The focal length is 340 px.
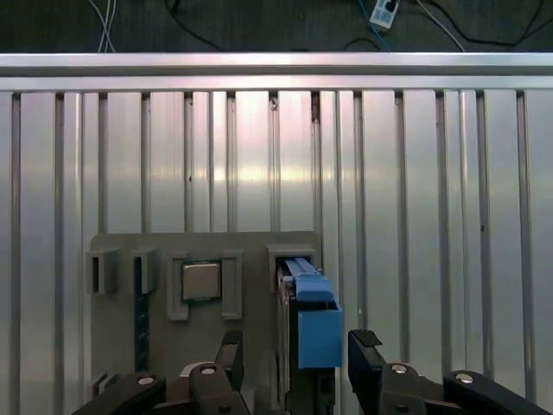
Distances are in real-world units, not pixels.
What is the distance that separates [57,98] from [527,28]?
1.530 m

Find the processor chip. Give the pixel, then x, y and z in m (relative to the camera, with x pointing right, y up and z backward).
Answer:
(200, 280), at (-0.065, -0.060, -0.298)

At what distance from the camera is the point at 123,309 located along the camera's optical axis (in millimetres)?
305

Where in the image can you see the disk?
[316, 332]

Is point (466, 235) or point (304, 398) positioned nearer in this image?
point (304, 398)

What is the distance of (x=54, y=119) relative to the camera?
318mm

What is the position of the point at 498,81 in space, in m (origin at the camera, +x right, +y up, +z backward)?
(0.216, 0.125, -0.328)

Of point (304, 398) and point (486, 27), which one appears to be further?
point (486, 27)

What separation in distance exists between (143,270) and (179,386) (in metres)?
0.195

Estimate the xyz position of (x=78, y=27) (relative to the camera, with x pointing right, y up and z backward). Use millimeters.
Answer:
(-674, 633, -1164)

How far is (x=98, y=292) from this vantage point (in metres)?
0.286

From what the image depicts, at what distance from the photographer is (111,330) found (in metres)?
0.305

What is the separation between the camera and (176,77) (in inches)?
12.67

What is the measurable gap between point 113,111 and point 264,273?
0.207 metres

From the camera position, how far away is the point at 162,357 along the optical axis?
305 millimetres

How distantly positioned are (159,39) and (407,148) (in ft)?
3.663

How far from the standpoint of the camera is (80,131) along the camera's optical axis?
1.047 ft

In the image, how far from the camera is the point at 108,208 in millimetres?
317
